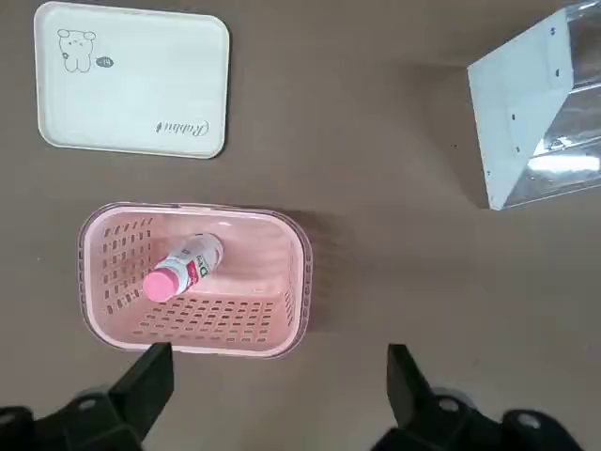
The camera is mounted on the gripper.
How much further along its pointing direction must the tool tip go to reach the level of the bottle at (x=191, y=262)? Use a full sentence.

To be level with the bottle at (x=191, y=262), the gripper must still advance 325 mm.

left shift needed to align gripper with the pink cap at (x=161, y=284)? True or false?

True

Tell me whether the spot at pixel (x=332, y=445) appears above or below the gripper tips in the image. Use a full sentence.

In the image, the spot at pixel (x=332, y=445) is below the gripper tips.

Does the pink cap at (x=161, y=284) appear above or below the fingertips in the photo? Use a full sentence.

The pink cap at (x=161, y=284) appears above the fingertips in the photo.

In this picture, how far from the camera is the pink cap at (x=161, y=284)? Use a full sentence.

The picture puts the pink cap at (x=161, y=284) at a depth of 432 mm.

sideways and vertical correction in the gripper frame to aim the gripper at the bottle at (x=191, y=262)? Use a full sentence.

In the tool frame, pointing the fingers straight at the bottle at (x=191, y=262) calls for a shift of 145 mm left and 34 mm down.

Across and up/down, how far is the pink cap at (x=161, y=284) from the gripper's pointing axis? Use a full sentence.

To line the gripper up with the pink cap at (x=161, y=284) in its own frame, it should move 163 mm left and 48 mm down.

